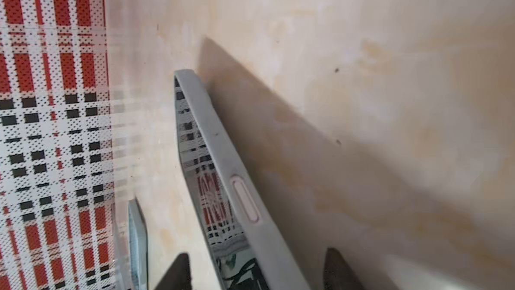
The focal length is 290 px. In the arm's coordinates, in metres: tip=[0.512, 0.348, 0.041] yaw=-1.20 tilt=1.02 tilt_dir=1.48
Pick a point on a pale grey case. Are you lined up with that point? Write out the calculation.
Pale grey case: pixel (239, 176)
Going straight down, the gripper lands at: (311, 245)
Offset right in the image ~ -0.016 m
Offset up in the image ~ 0.025 m
Image right, in the arm's axes = (cos(yaw), sin(yaw)) = (cos(-1.20), sin(-1.20)) = (0.362, -0.932)
Image up, in the arm's axes = (-sin(yaw), cos(yaw)) = (0.932, 0.362)
Move = offset right * image right + offset up * image up = -0.016 * (0.362, -0.932) + 0.025 * (0.932, 0.362) = (0.018, 0.024) m
Goal = tip + move = (0.512, 0.348) + (0.018, 0.024) = (0.530, 0.372) m
Distance to move = sqrt(0.018**2 + 0.024**2) = 0.030 m
Lined up (within 0.02 m)? 0.030 >= 0.02, so no
